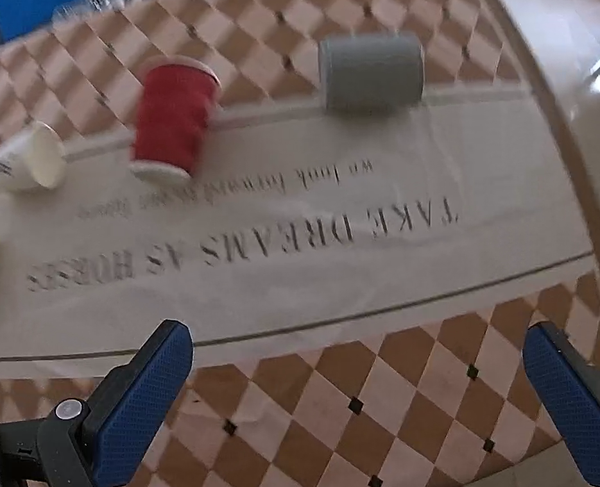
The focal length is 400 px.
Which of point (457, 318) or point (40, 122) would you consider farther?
point (40, 122)

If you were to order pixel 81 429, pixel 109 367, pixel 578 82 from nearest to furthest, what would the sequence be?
pixel 81 429 → pixel 109 367 → pixel 578 82

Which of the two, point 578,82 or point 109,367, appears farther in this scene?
point 578,82

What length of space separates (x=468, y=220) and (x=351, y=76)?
0.20 metres

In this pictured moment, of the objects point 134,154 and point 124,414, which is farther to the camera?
point 134,154

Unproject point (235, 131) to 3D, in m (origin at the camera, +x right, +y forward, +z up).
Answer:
(-0.075, 0.427, 0.123)

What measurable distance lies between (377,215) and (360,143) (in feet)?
0.28

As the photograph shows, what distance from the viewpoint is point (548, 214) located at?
40.5 cm

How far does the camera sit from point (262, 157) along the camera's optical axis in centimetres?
41.9

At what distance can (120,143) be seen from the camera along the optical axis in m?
0.42

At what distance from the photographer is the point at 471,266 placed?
0.39 m

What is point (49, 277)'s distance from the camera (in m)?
0.39

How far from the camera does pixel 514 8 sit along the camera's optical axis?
1.42 metres

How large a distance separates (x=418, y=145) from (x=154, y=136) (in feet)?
0.94

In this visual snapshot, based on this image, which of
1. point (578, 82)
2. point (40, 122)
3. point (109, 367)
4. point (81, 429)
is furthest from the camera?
point (578, 82)

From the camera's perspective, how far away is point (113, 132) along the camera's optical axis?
0.43m

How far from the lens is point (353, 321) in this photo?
0.38 meters

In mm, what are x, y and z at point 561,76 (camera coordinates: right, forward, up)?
(1112, 1321, 715)

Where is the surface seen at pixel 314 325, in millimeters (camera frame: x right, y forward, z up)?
(12, 376, -79)

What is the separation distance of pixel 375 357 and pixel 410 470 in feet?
0.41

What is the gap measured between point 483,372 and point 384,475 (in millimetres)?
146

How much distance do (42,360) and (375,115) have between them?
0.48 meters

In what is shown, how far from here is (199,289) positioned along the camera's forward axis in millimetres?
384
